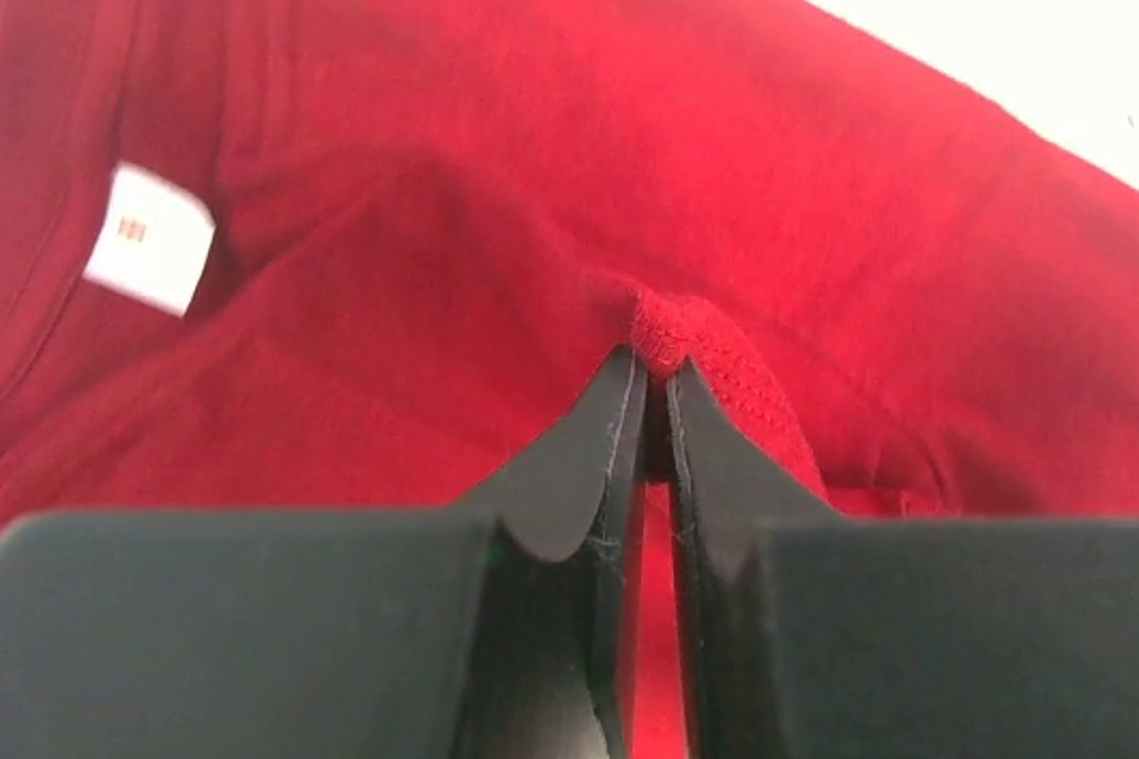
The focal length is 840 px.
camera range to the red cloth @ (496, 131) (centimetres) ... 21
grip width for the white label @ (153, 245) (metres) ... 0.02
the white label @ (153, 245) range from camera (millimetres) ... 190
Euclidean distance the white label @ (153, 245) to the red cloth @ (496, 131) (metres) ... 0.08
